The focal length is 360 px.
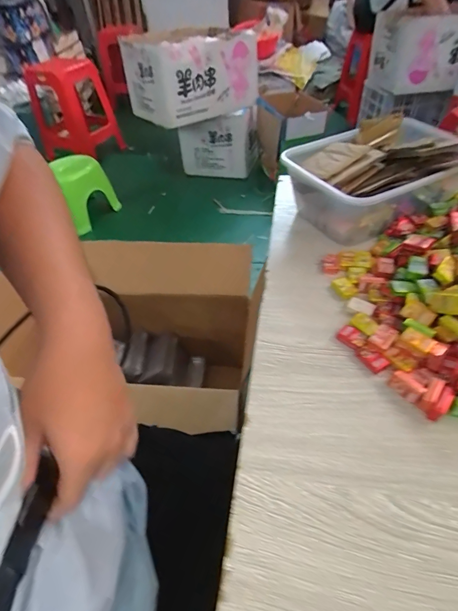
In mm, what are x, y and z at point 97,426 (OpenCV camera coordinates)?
(-98, 92, 265)

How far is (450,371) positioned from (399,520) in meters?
0.12

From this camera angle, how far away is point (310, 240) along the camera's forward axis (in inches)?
17.78

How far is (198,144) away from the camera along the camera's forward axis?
6.296 ft

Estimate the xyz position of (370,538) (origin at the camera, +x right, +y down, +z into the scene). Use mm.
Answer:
(92, 150, 219)

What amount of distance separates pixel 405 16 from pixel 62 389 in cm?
181.7

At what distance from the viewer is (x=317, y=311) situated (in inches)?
14.52

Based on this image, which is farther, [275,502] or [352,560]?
[275,502]

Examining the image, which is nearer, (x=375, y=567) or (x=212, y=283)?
(x=375, y=567)

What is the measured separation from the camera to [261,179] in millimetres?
1902

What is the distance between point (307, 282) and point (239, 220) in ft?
4.48

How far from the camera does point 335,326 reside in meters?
0.35

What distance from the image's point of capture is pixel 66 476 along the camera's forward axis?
0.822 ft

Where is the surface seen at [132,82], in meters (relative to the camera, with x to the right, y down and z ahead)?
(-0.435, -1.003, 1.702)

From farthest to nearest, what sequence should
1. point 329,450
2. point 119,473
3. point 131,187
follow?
point 131,187 → point 119,473 → point 329,450

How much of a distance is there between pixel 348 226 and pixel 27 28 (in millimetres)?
2506

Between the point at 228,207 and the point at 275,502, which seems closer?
the point at 275,502

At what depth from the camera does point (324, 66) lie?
231.2 centimetres

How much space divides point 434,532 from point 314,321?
19.7cm

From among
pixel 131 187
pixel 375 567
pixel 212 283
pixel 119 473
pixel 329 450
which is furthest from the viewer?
pixel 131 187

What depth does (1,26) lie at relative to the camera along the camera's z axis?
2076 mm

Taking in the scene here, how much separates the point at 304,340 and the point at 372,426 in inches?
3.92

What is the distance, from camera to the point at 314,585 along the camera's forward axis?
20.3cm
